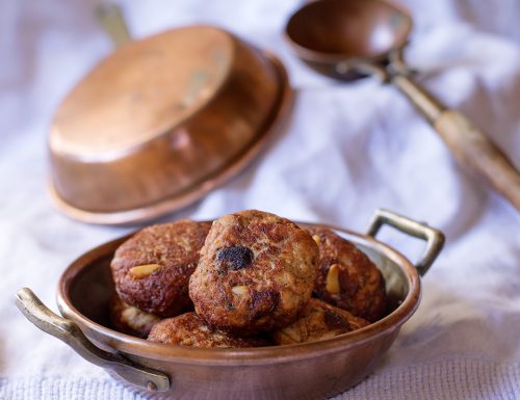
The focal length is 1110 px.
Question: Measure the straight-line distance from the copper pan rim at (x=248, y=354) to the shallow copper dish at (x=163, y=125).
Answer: My estimate is 27.3 centimeters.

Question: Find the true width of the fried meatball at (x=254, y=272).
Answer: My estimate is 5.2 centimeters.

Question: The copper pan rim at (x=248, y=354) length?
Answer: About 13.1 centimeters.

